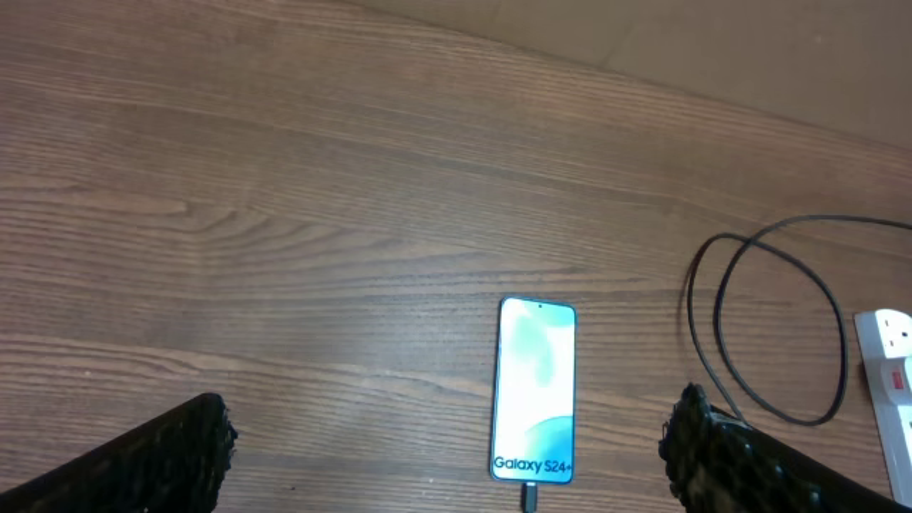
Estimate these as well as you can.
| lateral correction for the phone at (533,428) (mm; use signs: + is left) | -68 |
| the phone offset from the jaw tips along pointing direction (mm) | 229 |
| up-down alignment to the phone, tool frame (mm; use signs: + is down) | 242 |
